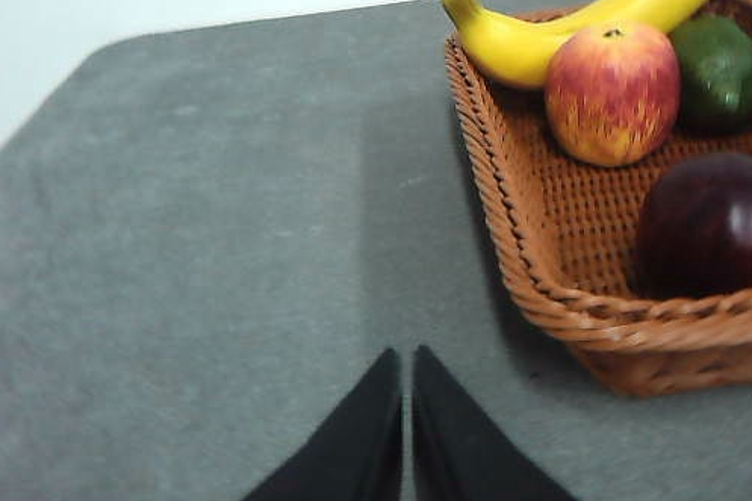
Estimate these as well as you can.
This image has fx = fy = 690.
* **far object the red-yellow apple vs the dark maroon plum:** The red-yellow apple
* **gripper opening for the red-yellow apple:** 6.7cm
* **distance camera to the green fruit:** 36.4cm
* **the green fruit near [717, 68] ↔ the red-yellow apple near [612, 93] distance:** 6.8cm
